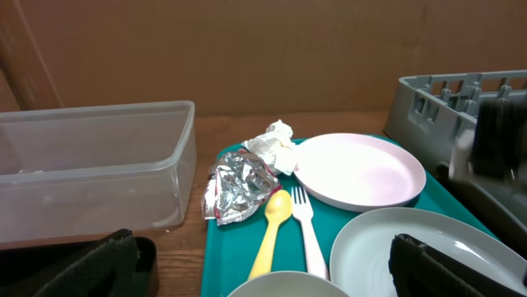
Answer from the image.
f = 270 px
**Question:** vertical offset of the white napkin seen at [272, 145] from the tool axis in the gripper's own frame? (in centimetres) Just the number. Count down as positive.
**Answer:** +9.0

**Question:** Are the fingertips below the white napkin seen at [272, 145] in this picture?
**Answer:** yes

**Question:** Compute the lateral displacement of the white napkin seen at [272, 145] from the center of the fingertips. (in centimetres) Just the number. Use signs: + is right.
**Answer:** +1.0

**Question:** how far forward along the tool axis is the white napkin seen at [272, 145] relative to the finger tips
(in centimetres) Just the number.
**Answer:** 27.1

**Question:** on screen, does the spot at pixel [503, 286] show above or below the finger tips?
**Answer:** below

